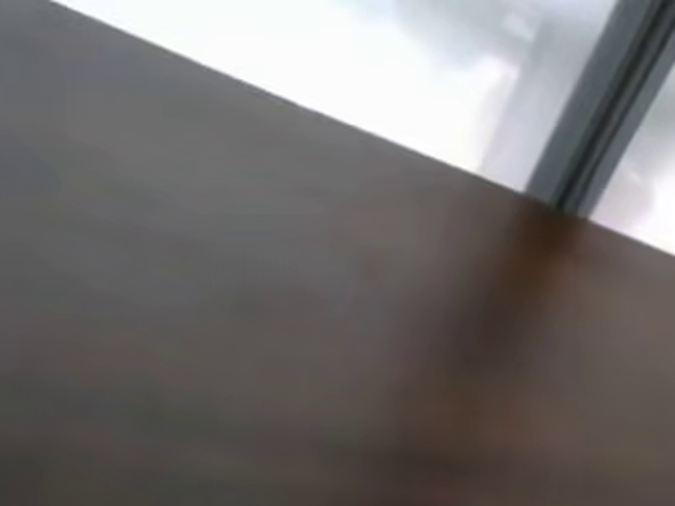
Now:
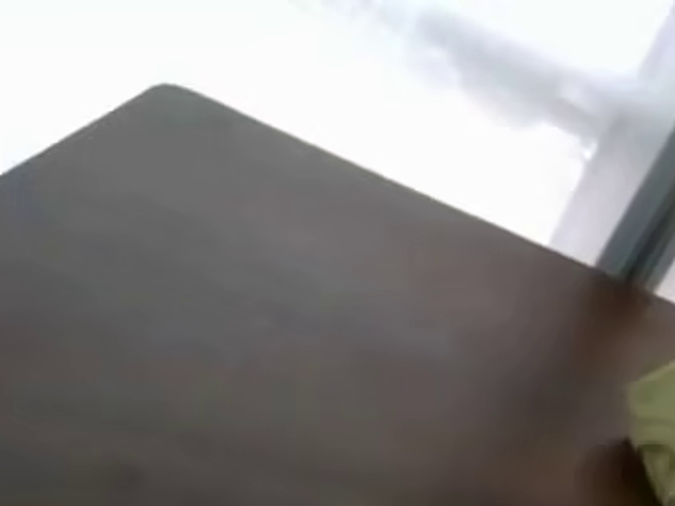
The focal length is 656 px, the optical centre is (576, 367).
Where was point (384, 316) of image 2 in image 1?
[269, 245]
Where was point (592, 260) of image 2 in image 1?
[523, 185]
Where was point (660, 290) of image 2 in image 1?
[595, 214]
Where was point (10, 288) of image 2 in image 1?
out of view
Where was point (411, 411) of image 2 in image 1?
[299, 348]
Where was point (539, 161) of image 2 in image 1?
[456, 76]
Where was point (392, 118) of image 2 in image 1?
[286, 29]
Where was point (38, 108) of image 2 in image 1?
out of view
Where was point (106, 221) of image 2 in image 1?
out of view
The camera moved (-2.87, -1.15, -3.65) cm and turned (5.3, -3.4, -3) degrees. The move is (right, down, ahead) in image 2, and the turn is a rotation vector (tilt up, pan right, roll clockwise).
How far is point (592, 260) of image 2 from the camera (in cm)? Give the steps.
Same point in image 1: (523, 185)
Lens distortion: small
With the camera's turn undone = (523, 185) rotated by (-5.3, 3.4, 3) degrees = (571, 248)
Shift in x = 571 - 592 = -21 px
Pixels from centre = 571 - 576 = -5 px
Depth = (focal length × move right - pixels from centre × move ahead) / shift = (656 × (-2.87) - (-5) × (-3.65)) / (-21) = (-1882.72 - 18.25) / (-21) = -1900.97 / (-21) = 90.5 cm
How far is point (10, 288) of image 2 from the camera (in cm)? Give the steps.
Same point in image 1: out of view, so can't triangulate
Depth ≈ 32.1 cm
